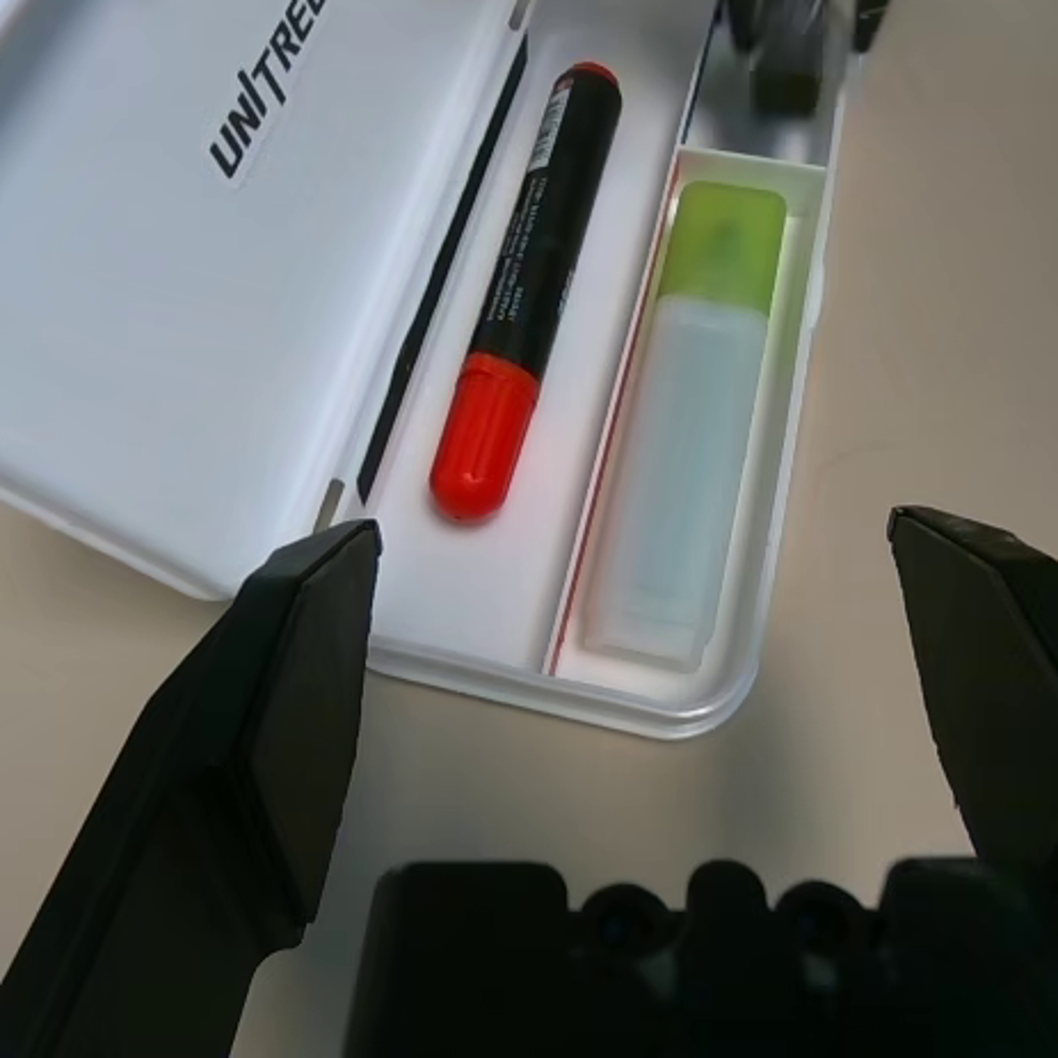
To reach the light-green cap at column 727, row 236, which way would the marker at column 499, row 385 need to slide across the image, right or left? Right.
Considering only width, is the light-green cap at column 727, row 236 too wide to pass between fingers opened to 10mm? Yes.
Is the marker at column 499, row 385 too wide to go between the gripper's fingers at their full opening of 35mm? No.
